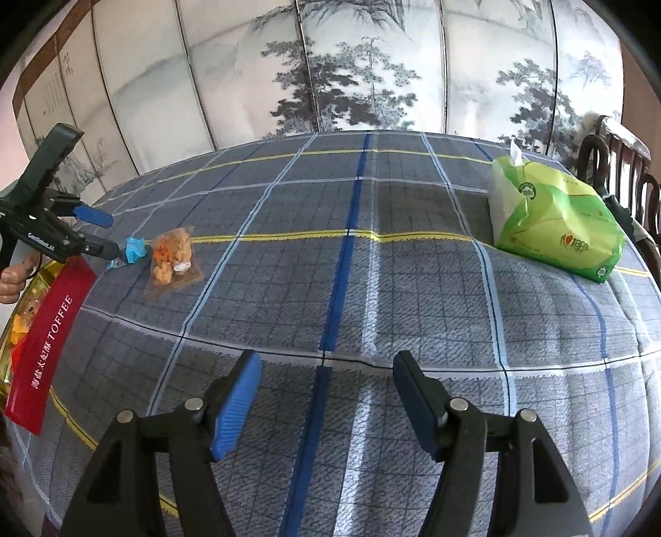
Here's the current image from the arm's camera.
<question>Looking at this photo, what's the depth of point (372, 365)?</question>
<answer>122 mm</answer>
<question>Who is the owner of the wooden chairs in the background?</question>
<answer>The photo does not show this.</answer>
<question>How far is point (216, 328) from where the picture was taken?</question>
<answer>156 mm</answer>
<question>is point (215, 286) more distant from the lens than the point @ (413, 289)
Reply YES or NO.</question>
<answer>YES</answer>
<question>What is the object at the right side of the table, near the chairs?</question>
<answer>A green packet of tissues</answer>
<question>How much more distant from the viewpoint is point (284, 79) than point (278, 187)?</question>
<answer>388 mm</answer>
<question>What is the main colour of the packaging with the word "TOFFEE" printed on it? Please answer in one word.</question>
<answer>Red</answer>
